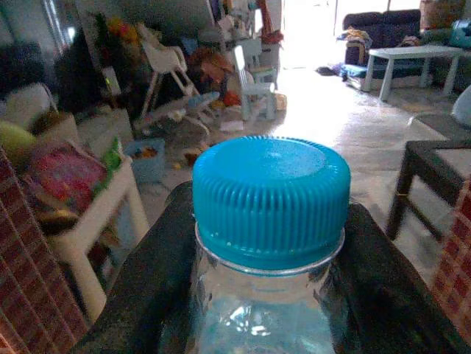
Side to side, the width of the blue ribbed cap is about 3 cm.
